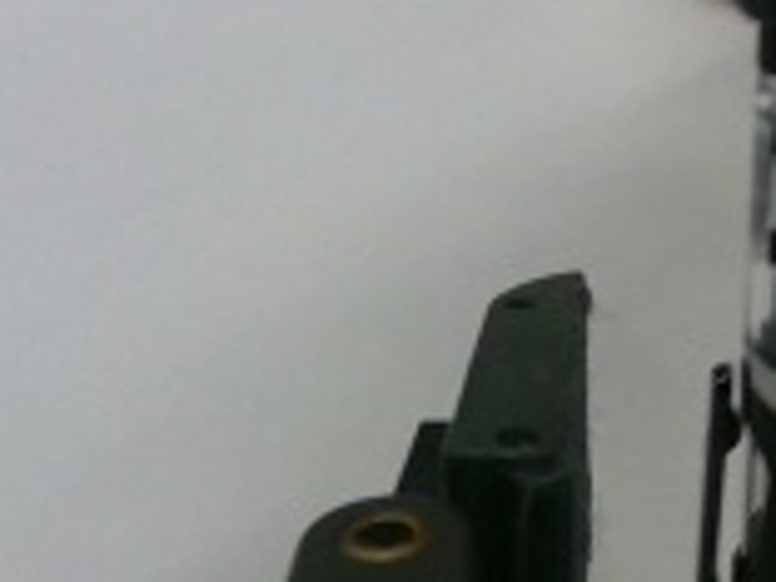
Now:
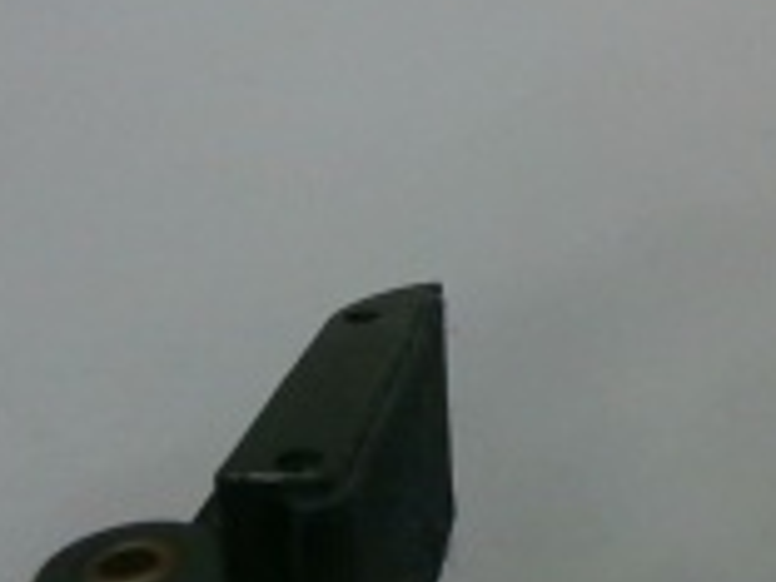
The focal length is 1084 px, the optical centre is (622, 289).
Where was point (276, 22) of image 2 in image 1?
out of view
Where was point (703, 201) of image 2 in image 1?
out of view
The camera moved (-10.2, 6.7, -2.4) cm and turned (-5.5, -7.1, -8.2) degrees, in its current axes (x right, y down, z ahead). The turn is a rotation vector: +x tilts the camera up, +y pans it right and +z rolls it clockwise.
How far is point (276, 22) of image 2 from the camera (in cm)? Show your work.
In image 1: out of view, so can't triangulate
Depth by eye ≈ 23.0 cm
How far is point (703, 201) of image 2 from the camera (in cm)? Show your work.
In image 1: out of view, so can't triangulate
Depth by eye ≈ 20.0 cm
